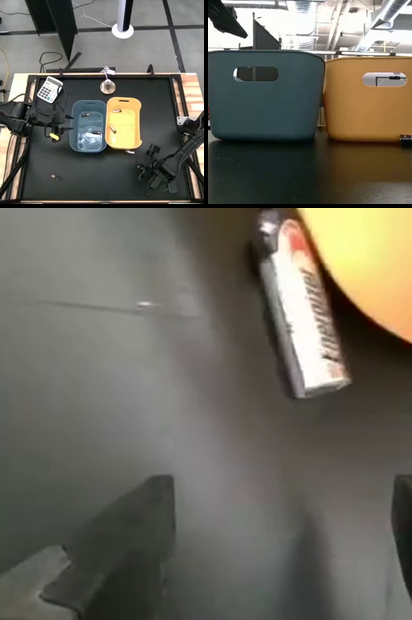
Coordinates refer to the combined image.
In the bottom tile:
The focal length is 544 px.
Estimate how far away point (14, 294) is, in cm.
14.3
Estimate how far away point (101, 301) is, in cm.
14.5
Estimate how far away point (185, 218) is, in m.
0.153
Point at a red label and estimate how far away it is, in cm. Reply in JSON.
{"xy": [300, 302], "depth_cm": 13.7}
